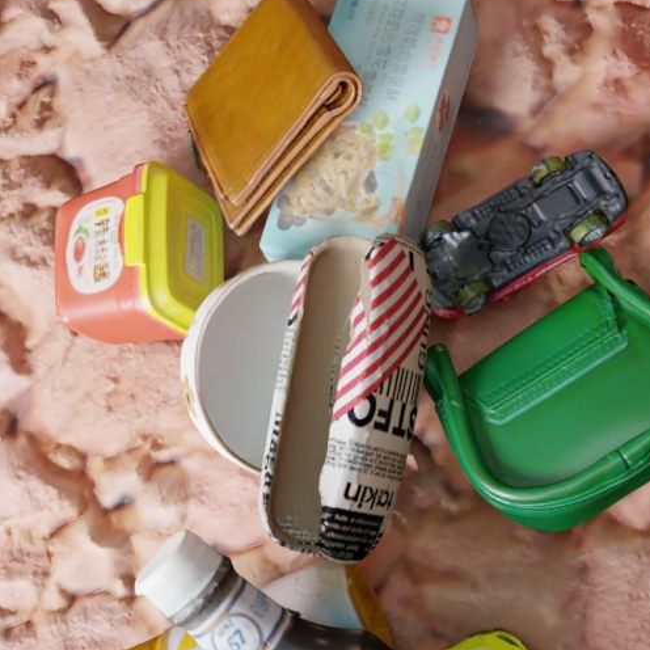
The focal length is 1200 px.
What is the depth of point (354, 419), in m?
0.567
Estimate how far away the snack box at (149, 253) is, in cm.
67.8
